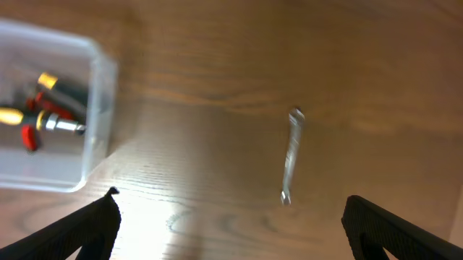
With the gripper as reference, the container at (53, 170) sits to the left.
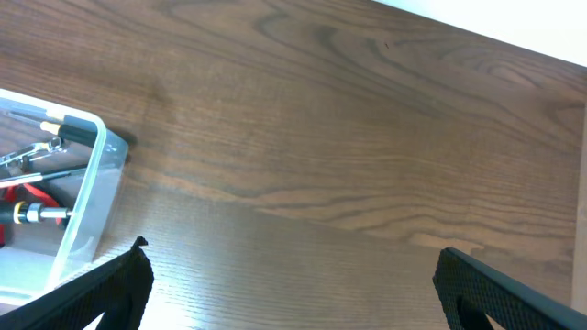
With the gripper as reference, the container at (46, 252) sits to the left.
